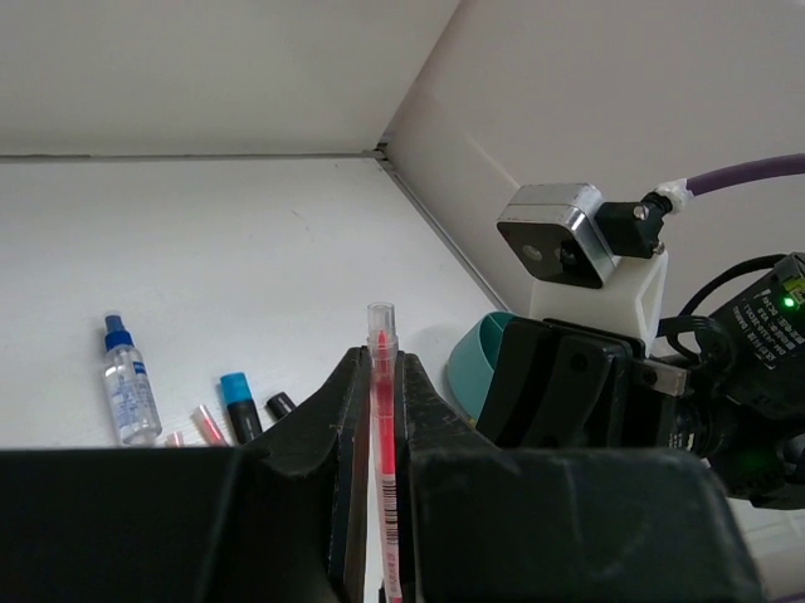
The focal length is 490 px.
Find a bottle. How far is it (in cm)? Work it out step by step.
Location: (130, 395)
Edges: (105, 387), (145, 376)
Apparent size = √((145 − 105)² + (387 − 376)²) = 41 px
Real size ≈ 3.5 cm
Depth = focal length × real size / apparent size = 490 × 3.5 / 41 = 41.8 cm
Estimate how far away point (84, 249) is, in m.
0.513
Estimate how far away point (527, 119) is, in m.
0.793
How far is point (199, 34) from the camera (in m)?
0.567
